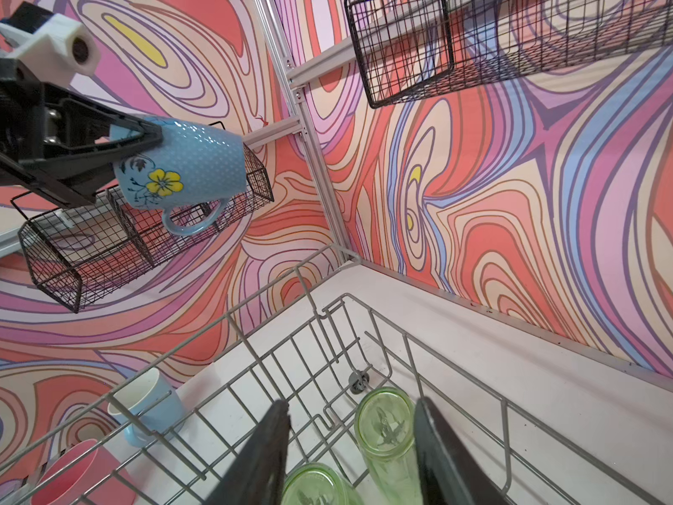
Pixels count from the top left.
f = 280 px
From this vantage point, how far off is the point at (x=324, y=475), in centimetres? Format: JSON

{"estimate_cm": 24.8}

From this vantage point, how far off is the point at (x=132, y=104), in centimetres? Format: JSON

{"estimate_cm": 53.4}

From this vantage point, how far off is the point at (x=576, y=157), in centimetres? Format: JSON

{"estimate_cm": 33.1}

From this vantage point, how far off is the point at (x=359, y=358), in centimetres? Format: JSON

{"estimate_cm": 51.9}

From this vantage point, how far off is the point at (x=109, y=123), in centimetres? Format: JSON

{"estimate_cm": 24.0}

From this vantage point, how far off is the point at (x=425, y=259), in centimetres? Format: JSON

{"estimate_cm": 62.5}

